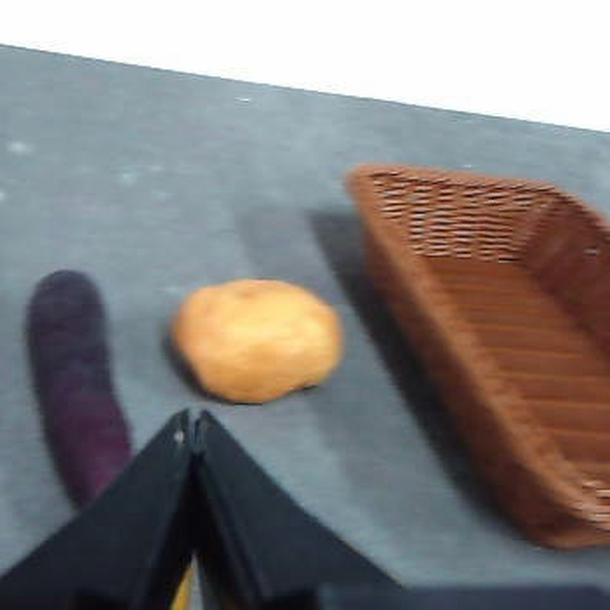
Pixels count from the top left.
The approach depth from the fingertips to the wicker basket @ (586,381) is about 0.327 m.
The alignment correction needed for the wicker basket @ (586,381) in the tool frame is 0.246 m right and 0.163 m down.
